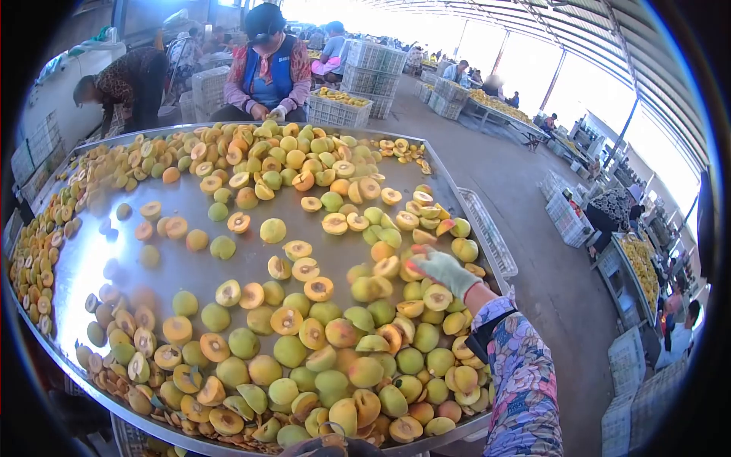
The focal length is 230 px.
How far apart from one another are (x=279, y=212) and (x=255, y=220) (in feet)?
0.229

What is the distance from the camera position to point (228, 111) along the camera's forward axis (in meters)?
0.884

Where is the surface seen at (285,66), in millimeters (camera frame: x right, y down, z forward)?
(-367, -785, 904)

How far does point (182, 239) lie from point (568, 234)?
2662mm

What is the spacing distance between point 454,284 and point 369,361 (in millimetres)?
211

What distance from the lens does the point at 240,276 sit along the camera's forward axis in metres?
0.457

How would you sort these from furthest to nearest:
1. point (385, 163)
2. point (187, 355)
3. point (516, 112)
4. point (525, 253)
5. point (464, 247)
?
point (516, 112) → point (525, 253) → point (385, 163) → point (464, 247) → point (187, 355)

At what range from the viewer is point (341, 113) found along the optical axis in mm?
1750

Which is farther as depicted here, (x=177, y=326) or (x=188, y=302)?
(x=188, y=302)

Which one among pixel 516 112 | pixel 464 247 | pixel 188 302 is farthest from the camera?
pixel 516 112

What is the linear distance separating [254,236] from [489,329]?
54.9cm

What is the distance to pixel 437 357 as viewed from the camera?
391 mm

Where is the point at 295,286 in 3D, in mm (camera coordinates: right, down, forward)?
(-138, 130, 478)

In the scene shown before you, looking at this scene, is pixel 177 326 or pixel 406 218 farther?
pixel 406 218

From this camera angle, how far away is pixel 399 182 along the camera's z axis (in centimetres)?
80.1

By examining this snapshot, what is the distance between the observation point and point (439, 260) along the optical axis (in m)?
0.450

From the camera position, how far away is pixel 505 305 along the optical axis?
0.315 meters

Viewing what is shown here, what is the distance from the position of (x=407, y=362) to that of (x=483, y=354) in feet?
0.484

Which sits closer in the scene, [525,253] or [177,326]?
[177,326]

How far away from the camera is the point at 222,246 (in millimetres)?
460

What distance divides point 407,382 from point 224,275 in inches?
17.14

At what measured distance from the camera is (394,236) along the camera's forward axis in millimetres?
531

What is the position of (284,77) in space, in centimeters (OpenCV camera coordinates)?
(-36.7, -72.7, 92.5)
